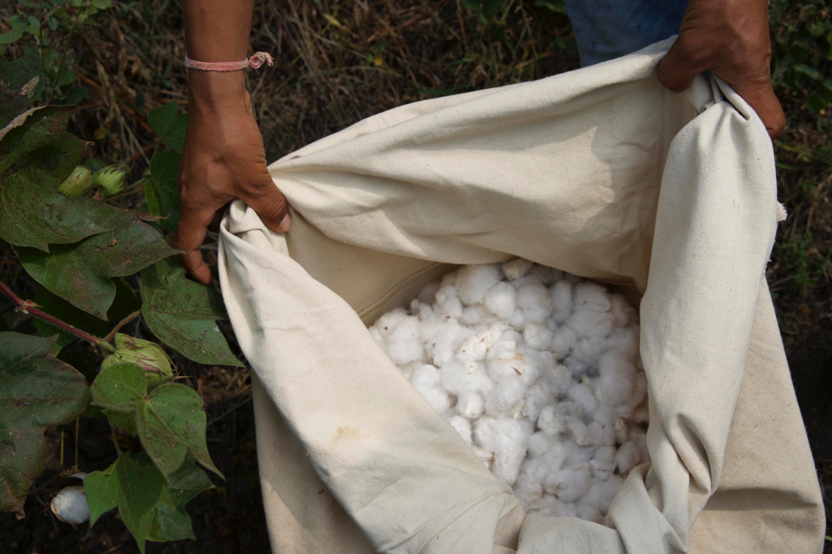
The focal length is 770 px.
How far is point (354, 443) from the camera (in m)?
0.672
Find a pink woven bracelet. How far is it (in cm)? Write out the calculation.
Position in the image: (230, 65)
Endpoints: (186, 66), (274, 61)
Size in the image = sqrt((274 - 186)**2 + (66 - 61)**2) = 88 px
Real size ~ 7.4 cm
Depth = focal length * real size / size in the image = 770 * 7.4 / 88 = 64.8 cm
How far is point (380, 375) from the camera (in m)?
0.695
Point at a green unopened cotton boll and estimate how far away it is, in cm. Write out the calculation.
Position in the image: (141, 358)
Endpoints: (116, 346), (173, 373)
Size in the image = sqrt((173 - 116)**2 + (373 - 346)**2) = 63 px
Real size ~ 5.2 cm
Depth = focal length * real size / size in the image = 770 * 5.2 / 63 = 63.6 cm
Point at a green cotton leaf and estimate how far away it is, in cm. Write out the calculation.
Position in the image: (97, 261)
Endpoints: (39, 282), (161, 236)
Size in the image = sqrt((161 - 39)**2 + (282 - 236)**2) = 130 px
Real size ~ 10.8 cm
Depth = focal length * real size / size in the image = 770 * 10.8 / 130 = 64.0 cm
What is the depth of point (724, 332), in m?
0.654
